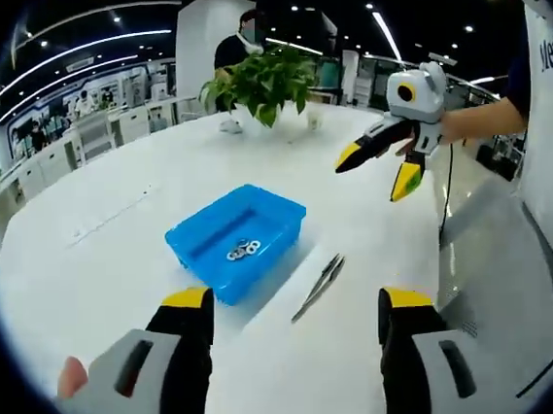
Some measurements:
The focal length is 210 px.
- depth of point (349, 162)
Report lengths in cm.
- 25.8 cm.
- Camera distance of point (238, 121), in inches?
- 30.0 in.
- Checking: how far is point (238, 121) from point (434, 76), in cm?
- 72.1 cm.
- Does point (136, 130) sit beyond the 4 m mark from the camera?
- Nope.
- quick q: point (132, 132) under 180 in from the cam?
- Yep.
